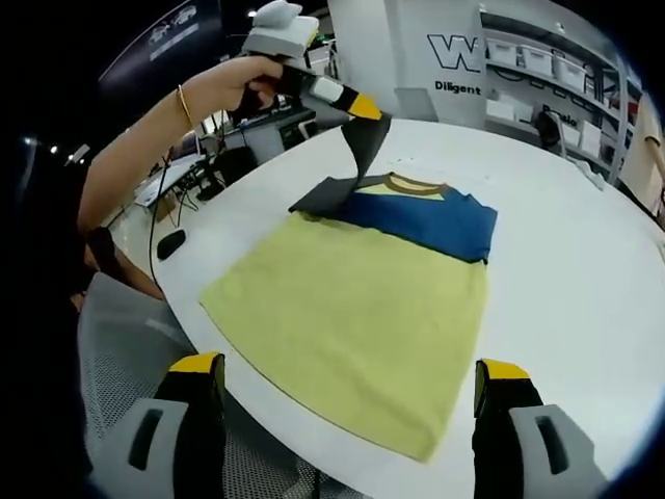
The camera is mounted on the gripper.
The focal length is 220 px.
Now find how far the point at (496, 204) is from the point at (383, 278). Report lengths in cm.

28.5 centimetres or so.

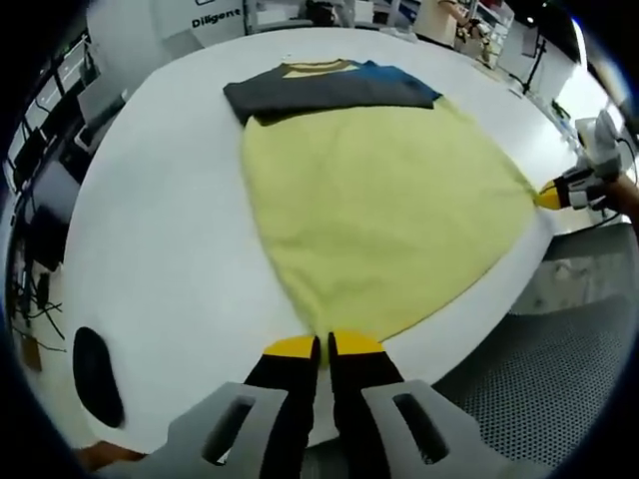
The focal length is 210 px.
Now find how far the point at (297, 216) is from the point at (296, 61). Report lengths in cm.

39.1 centimetres or so.

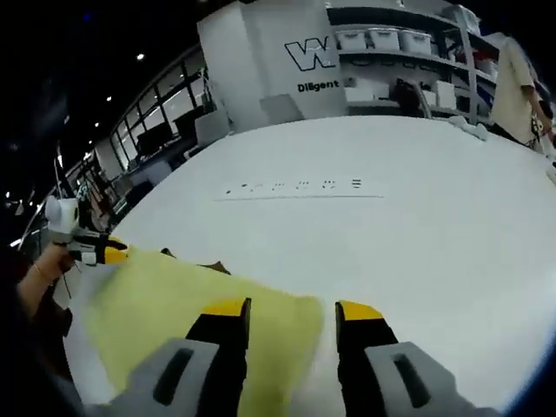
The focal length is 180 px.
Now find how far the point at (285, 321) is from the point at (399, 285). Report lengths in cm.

10.2 centimetres or so.

